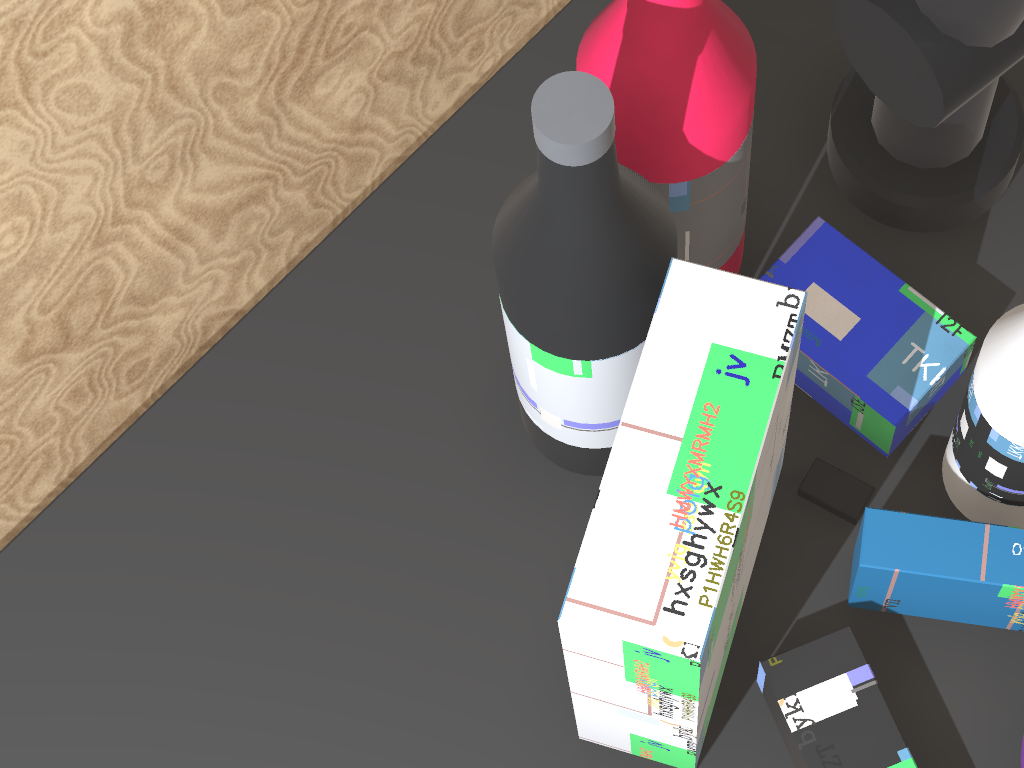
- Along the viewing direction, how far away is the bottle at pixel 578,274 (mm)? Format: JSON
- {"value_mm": 862}
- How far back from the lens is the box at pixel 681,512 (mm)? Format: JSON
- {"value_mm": 826}
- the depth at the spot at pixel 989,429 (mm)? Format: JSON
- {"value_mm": 934}
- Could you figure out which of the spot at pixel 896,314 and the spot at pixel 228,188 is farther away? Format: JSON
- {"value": "spot at pixel 228,188"}
